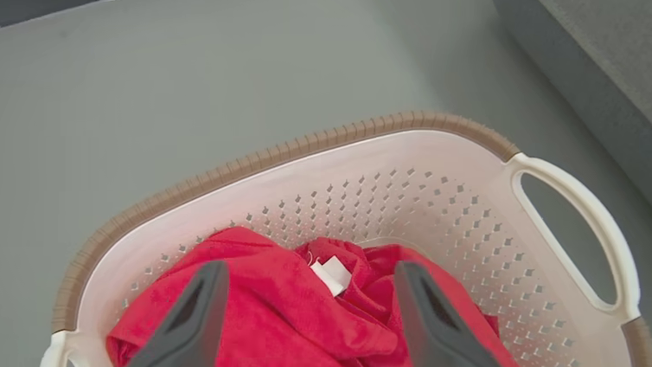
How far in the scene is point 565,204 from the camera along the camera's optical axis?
1.485 ft

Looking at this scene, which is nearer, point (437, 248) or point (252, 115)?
point (437, 248)

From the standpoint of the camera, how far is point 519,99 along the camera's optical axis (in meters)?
0.524

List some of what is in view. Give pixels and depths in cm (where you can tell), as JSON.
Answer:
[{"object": "basket", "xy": [572, 209]}, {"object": "clothing", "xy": [304, 346], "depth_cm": 25.5}]

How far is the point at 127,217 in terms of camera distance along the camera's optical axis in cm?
23.5

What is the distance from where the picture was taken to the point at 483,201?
301 millimetres

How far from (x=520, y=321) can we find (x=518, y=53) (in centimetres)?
39.3

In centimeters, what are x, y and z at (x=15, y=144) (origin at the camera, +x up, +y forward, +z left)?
(4.4, 45.2, 33.6)

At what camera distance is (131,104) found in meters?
0.487

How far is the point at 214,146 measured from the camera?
464 mm

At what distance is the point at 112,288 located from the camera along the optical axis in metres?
0.242

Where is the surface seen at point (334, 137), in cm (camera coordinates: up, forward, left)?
(2.9, 27.1, -0.5)

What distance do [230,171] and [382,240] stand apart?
180 mm

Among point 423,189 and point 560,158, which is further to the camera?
point 560,158

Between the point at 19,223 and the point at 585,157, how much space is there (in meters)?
0.609

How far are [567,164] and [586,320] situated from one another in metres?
0.274

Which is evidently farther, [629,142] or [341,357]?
[629,142]

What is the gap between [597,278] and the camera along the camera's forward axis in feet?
1.345
